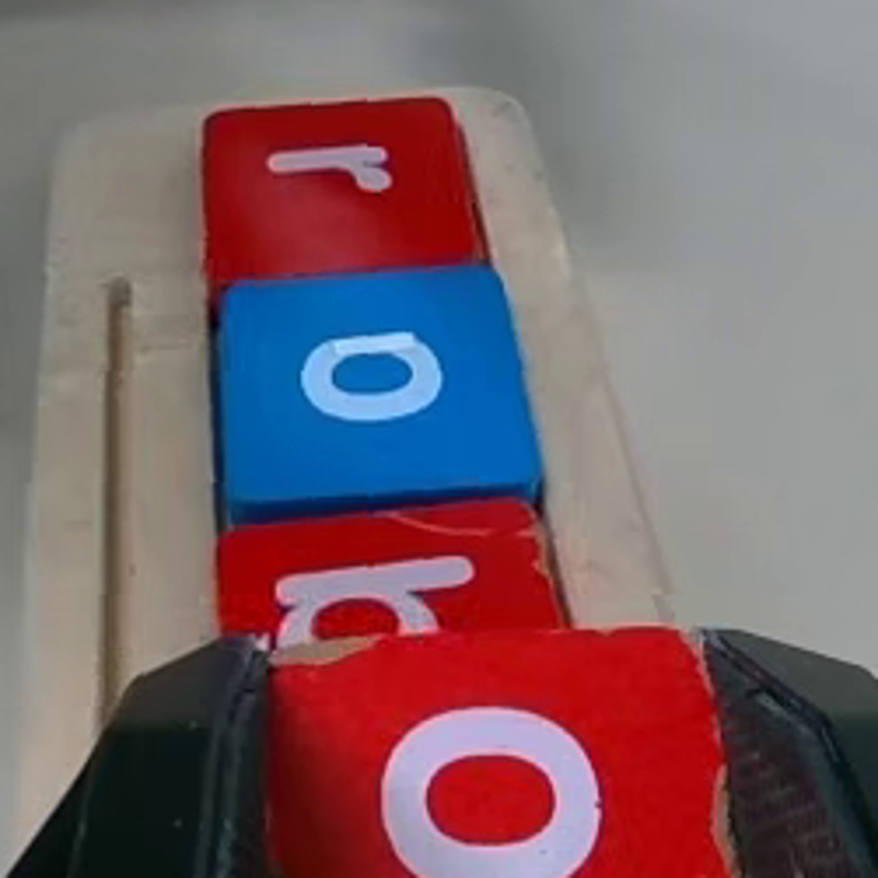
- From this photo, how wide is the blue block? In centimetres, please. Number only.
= 2.9
